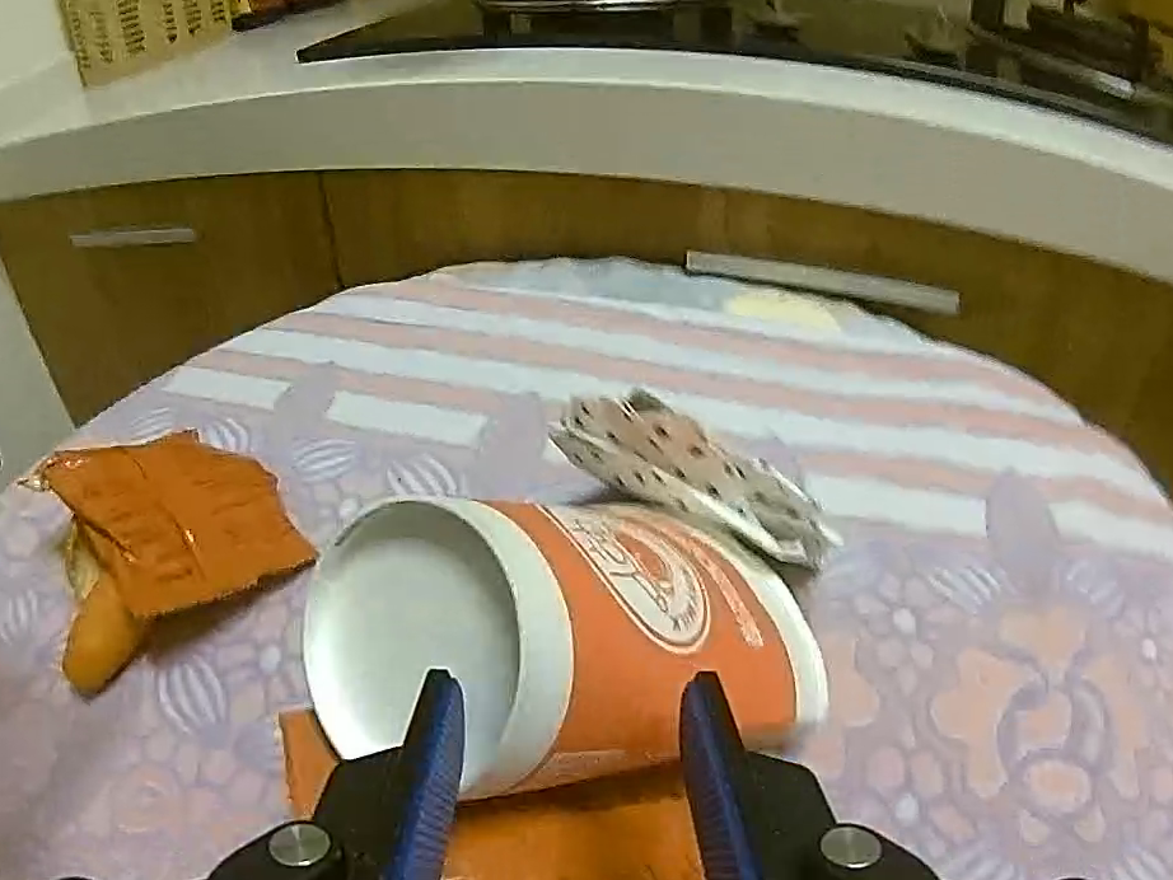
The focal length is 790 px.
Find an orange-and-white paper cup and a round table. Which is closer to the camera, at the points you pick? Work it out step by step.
Orange-and-white paper cup: pixel (580, 627), depth ≈ 12.6 cm
Round table: pixel (1153, 703), depth ≈ 20.4 cm
Depths: 12.6 < 20.4
Closer to the camera: orange-and-white paper cup
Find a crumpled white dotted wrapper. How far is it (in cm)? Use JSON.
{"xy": [695, 474], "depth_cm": 21.6}
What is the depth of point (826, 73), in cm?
34.8
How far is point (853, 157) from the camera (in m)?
0.320
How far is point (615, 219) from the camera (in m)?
0.391
